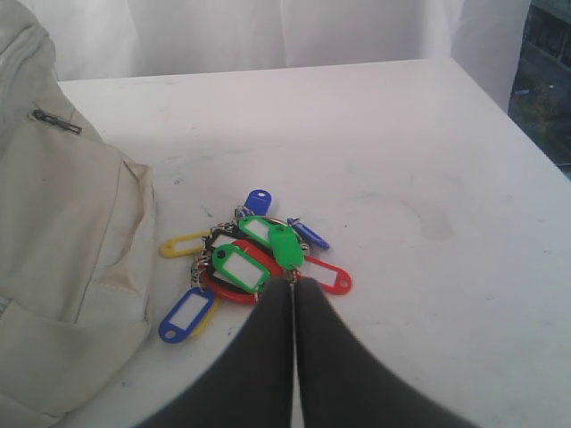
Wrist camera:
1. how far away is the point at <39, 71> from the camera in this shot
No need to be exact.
11 inches
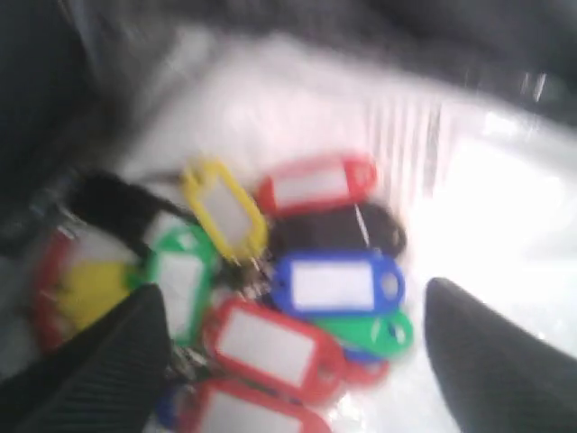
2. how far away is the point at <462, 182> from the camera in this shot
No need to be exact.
11 inches
